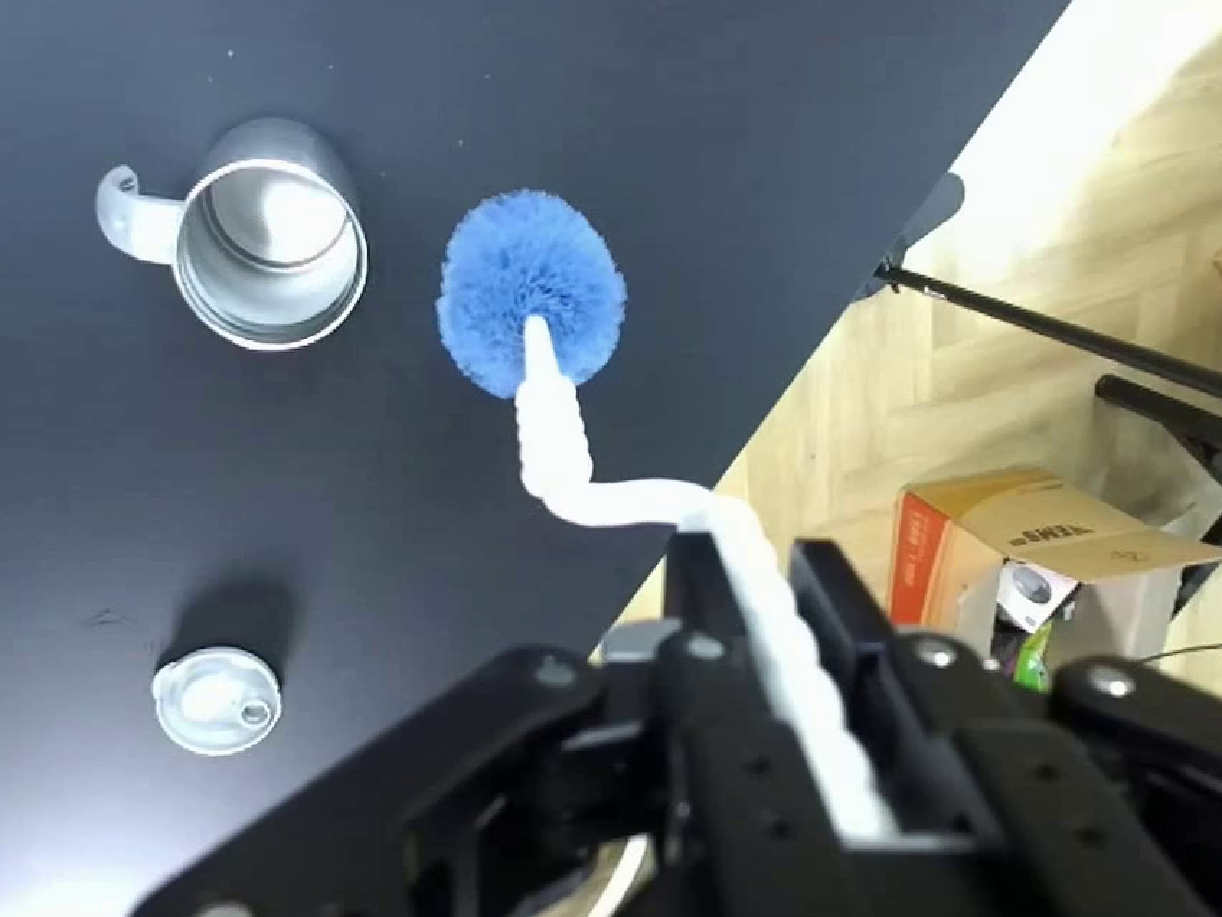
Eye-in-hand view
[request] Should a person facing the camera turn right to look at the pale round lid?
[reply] yes
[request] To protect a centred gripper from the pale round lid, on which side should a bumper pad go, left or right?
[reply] left
